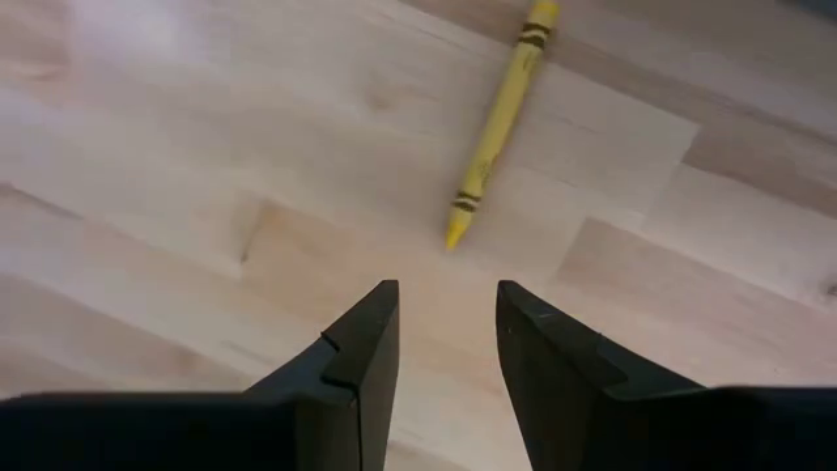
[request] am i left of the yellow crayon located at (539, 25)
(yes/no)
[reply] Yes.
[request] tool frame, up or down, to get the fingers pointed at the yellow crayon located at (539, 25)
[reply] Up.
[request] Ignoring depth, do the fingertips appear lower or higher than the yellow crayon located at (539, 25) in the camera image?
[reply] Lower.
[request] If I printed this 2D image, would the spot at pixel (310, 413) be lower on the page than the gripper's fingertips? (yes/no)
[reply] Yes.
